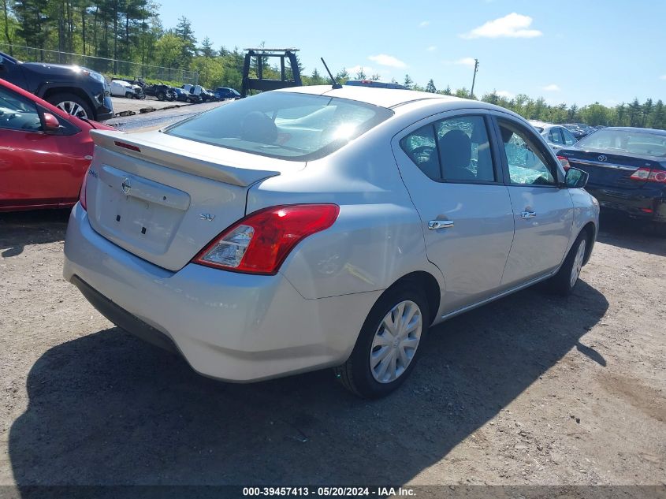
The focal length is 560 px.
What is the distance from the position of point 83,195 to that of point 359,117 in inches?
63.8

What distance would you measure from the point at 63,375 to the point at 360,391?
5.30ft

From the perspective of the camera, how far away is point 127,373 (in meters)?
3.14

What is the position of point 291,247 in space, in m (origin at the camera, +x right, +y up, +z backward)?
(-0.18, 0.01, -2.39)

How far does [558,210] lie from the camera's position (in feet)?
14.7

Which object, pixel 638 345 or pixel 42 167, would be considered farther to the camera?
pixel 42 167

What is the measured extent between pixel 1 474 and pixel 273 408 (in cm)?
124

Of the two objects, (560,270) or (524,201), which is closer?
(524,201)

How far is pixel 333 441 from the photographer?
108 inches

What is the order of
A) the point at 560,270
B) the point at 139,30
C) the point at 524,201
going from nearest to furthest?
the point at 524,201
the point at 560,270
the point at 139,30

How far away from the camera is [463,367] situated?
3701 mm

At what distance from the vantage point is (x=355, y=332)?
274 cm

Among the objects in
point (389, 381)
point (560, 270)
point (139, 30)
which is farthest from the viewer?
point (139, 30)

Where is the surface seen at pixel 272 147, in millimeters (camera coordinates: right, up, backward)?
(-324, 548, -2990)

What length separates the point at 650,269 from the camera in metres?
6.78

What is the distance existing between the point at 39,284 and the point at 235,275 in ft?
8.56

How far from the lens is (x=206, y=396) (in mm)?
3008

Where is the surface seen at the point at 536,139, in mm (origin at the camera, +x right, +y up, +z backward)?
(1620, 873, -4457)

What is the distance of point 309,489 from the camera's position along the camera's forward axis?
94.0 inches

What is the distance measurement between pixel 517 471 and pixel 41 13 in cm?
7289

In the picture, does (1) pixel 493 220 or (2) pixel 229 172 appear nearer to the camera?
(2) pixel 229 172

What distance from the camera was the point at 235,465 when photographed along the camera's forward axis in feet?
8.14

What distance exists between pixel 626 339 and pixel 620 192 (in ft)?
14.3
